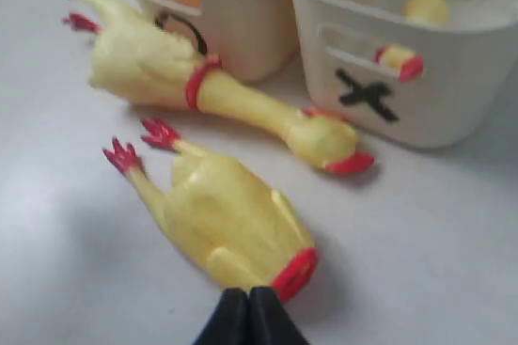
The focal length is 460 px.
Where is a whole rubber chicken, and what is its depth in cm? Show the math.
Position in the image: (234, 226)
Edges: (177, 246), (247, 169)
Span in pixels = √((247 − 177)² + (246 − 169)²) = 104 px
Actual span ≈ 7.8 cm
Depth = focal length × actual span ÷ span in pixels = 460 × 7.8 ÷ 104 = 34.5 cm
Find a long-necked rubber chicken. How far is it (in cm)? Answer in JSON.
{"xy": [426, 7], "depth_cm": 41.8}
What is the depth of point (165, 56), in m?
0.394
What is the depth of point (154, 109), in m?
0.463
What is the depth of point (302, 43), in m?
0.367
